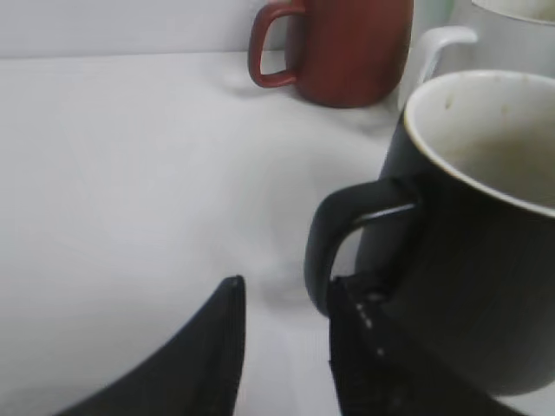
Looking at this photo, is point (173, 313) farther from the camera than the cup at pixel (468, 261)? (yes/no)

Yes

What's the as-the-crow-flies distance from point (239, 81) to point (173, 313)?

20.8 centimeters

Estimate depth: point (104, 101).

30.7 centimeters

